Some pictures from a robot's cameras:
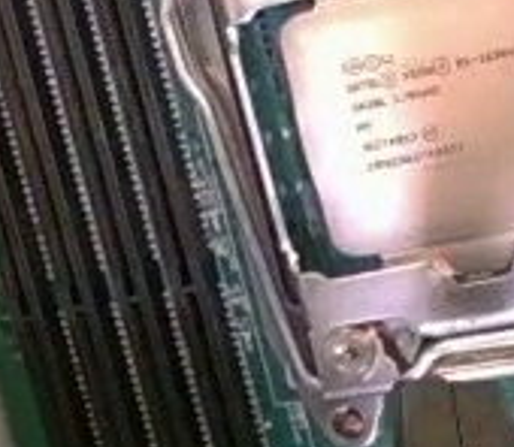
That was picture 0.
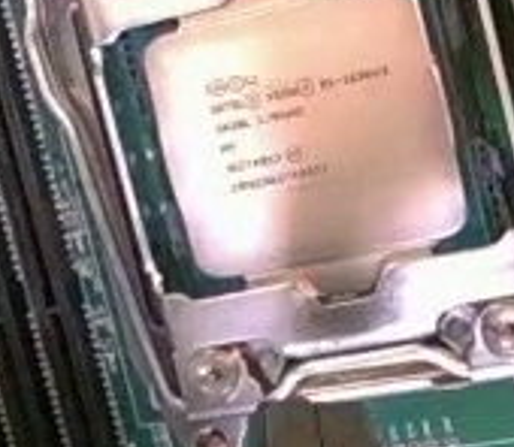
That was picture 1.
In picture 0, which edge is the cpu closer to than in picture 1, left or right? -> Right.
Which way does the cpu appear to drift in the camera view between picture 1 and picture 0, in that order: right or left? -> Right.
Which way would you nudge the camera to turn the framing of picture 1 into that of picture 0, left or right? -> Left.
